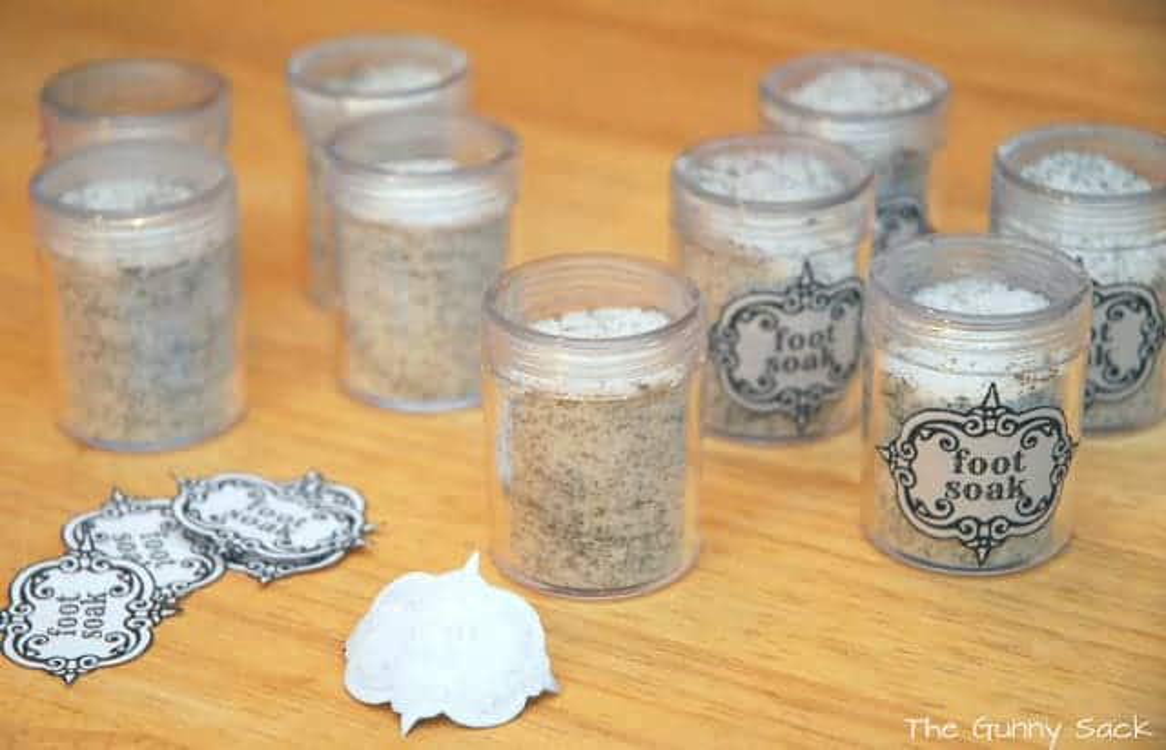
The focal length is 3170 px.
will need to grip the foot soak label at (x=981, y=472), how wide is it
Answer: 3.2cm
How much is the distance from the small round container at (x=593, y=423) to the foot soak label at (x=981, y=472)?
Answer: 7.1cm
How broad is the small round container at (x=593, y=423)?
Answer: 3.8cm
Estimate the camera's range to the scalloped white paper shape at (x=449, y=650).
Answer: 54.0cm
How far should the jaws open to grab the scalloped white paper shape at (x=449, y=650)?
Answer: 3.4cm
